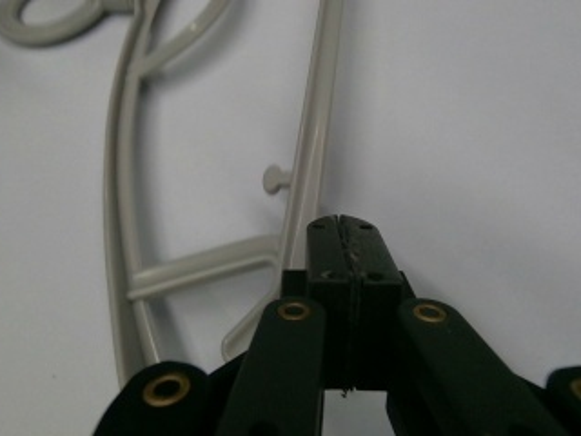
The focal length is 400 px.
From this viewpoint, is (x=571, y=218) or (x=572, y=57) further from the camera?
(x=572, y=57)

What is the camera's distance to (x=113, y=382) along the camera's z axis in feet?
0.418

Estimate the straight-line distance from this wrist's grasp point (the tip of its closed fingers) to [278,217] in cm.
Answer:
4.1

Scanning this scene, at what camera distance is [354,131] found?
0.546 ft

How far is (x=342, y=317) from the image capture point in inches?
2.96

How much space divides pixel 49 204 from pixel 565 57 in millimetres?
234

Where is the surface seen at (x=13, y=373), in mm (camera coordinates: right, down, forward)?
(-92, 52, 133)

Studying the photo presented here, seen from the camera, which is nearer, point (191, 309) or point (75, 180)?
point (191, 309)

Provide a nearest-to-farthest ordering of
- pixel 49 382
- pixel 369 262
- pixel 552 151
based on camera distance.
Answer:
pixel 369 262 < pixel 49 382 < pixel 552 151

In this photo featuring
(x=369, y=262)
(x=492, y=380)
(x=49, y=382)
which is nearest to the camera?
(x=492, y=380)

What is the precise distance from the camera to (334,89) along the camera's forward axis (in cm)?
17.8

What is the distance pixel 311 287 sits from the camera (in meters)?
0.076

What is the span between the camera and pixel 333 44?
186mm

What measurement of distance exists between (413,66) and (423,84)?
12 mm

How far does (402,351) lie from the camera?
6.8 centimetres

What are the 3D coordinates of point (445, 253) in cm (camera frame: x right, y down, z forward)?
(5.5, 1.3, 13.8)

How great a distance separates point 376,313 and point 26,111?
19.5 centimetres

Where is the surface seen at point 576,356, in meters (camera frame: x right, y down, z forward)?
(0.088, 0.043, 0.119)

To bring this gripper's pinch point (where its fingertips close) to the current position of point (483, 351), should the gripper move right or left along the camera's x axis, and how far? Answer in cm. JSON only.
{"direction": "right", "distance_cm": 1.9}

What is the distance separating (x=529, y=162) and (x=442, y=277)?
6.2 cm

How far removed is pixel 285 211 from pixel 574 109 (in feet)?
0.425

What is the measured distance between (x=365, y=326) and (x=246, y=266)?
6.7 cm

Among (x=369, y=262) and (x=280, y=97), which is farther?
(x=280, y=97)

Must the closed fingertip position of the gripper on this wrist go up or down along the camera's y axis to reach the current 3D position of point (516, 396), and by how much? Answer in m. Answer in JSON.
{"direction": "down", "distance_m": 0.017}

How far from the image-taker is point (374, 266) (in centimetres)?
8.0

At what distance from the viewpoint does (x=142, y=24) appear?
0.681 feet

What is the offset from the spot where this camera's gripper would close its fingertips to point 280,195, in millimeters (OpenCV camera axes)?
(-15, -15, 44)
